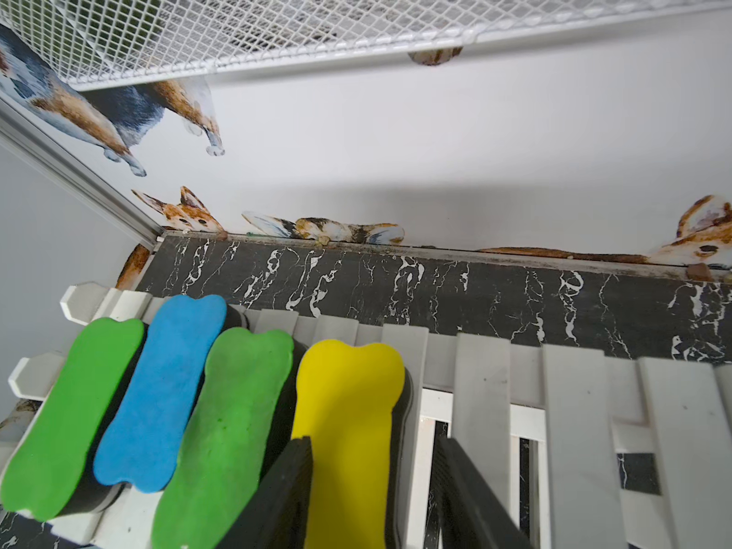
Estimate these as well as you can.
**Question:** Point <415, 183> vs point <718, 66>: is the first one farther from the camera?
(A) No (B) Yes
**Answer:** B

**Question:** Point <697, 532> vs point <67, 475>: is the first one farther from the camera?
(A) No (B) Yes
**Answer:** A

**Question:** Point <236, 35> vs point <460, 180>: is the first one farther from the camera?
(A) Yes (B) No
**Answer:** B

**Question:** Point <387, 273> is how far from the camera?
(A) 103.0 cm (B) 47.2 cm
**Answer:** B

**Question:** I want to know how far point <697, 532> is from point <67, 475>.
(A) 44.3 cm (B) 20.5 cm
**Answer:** B

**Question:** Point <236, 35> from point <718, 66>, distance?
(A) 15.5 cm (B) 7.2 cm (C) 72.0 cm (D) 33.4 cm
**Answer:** D

